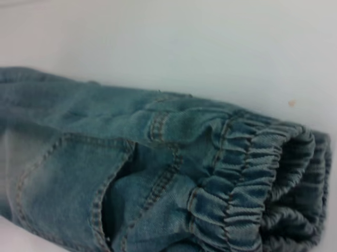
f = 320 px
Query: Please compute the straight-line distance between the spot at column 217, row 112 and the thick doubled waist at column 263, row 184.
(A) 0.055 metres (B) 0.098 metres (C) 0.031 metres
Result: A
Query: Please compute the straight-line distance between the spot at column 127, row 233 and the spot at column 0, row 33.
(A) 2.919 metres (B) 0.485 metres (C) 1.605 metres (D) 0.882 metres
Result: B
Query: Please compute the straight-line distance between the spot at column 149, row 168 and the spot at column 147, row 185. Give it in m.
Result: 0.015 metres
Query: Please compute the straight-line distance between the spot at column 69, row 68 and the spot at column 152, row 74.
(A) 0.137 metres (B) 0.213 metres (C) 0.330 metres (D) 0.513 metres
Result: A
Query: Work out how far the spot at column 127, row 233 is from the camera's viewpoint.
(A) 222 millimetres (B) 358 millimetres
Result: A
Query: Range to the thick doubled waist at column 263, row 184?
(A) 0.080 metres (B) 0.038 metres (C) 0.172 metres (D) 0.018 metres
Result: C
